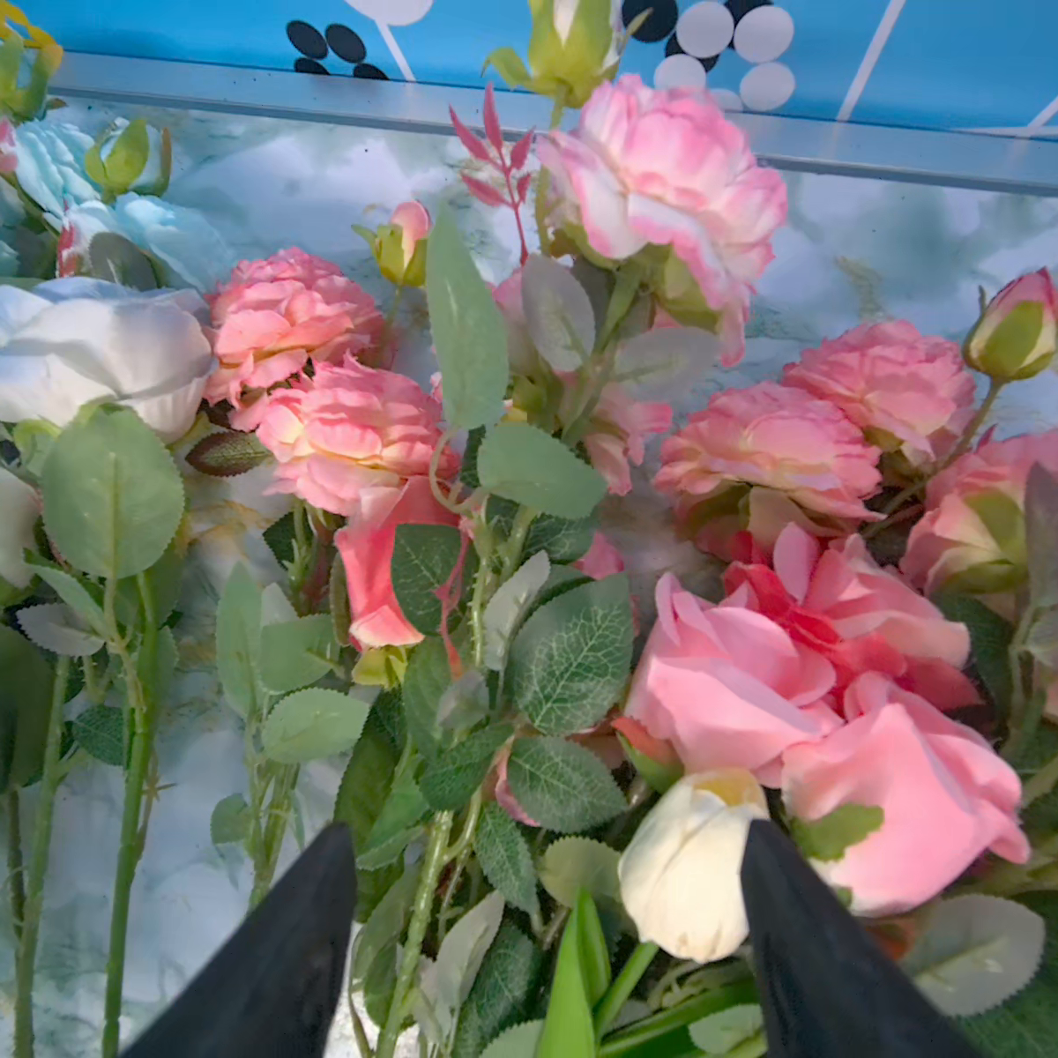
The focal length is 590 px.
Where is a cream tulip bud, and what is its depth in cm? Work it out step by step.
Pixel: (678, 872)
Edges: (674, 955), (704, 772)
Size in pixels = sqrt((704 - 674)^2 + (955 - 772)^2) = 185 px
Actual size: about 4.4 cm
Distance = focal length * actual size / size in pixels = 590 * 4.4 / 185 = 14.0 cm
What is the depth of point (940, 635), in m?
0.171
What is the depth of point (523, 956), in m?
0.191
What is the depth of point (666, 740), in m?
0.166
